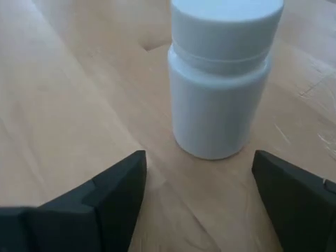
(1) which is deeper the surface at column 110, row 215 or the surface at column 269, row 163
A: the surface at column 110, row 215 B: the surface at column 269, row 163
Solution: B
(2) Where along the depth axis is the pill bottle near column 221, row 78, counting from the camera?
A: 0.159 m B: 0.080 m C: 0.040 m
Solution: B
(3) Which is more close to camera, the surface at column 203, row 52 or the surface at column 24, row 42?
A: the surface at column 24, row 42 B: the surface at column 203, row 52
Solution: B
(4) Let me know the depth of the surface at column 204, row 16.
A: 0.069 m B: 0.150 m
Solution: A
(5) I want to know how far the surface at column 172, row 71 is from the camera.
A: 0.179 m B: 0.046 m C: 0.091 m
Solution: C
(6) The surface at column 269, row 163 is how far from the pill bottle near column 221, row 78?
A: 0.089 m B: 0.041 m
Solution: B
